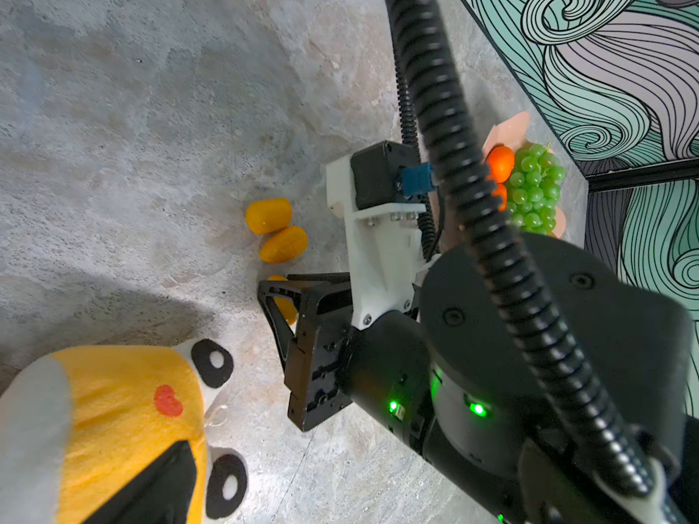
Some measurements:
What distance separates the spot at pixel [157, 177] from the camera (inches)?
approximately 8.9 in
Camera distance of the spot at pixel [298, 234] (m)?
approximately 0.269 m
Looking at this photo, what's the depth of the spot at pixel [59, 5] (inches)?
approximately 7.7 in
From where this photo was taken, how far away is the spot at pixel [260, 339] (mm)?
approximately 271 mm
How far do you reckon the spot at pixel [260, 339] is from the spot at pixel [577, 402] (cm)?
approximately 23.7 cm
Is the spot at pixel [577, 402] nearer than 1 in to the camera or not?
no
